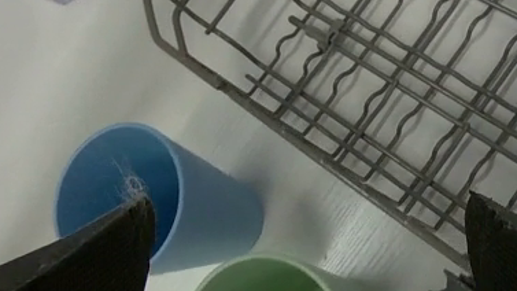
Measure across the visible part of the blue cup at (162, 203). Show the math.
True size ≈ 13.5 cm
Opposite edges: (68, 167), (256, 239)
Apparent size = √((256 - 68)² + (239 - 167)²) = 201 px
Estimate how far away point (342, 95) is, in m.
0.395
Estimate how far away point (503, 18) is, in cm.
37.0
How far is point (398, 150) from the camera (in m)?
0.371
